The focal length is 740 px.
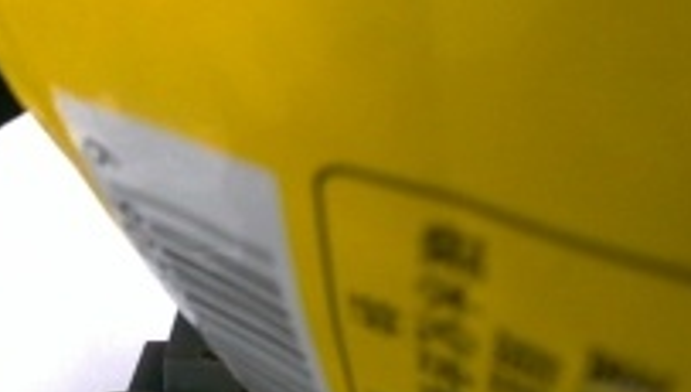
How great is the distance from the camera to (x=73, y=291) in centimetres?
27.3

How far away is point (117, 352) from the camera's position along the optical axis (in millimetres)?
246

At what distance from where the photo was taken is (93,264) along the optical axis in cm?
28.2

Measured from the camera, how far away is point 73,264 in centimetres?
28.5

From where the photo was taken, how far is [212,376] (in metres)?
0.086
